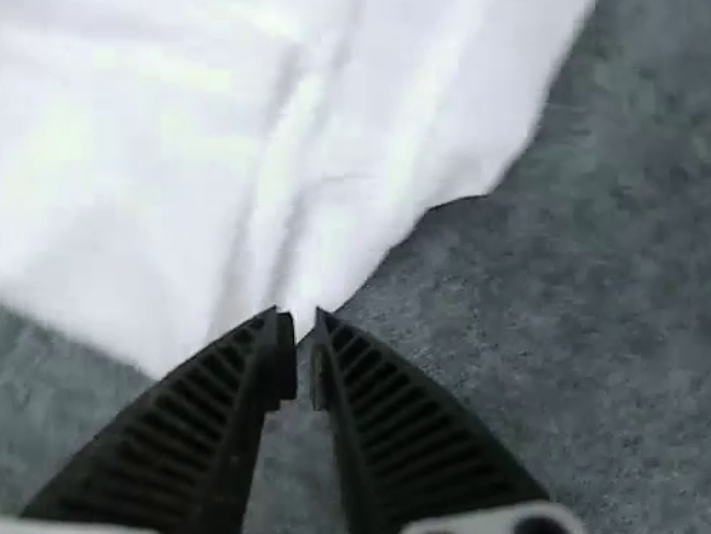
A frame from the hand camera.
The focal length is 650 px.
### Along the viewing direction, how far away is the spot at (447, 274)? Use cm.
approximately 17.6 centimeters

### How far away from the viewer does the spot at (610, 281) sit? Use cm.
approximately 18.1 centimeters

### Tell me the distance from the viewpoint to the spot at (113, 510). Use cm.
approximately 8.2 centimeters

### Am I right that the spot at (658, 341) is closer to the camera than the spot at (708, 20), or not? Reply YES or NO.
NO

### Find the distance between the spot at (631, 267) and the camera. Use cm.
approximately 18.0 centimeters

